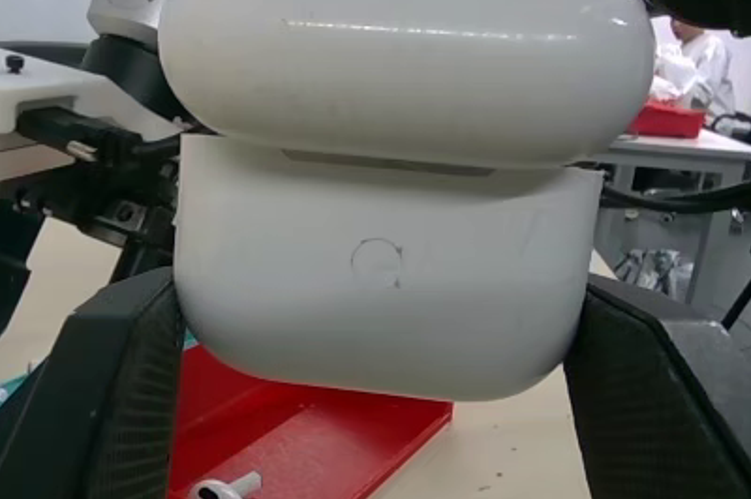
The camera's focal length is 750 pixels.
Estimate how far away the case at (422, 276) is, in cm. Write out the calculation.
True span ≈ 4.9 cm
Opposite edges: (176, 255), (584, 290)
Span in pixels = √((584 - 176)² + (290 - 255)²) = 409 px
Distance from the camera = focal length × true span / span in pixels = 750 × 4.9 / 409 = 9.0 cm
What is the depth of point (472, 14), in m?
0.07
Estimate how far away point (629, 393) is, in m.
0.08
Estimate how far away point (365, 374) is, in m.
0.09
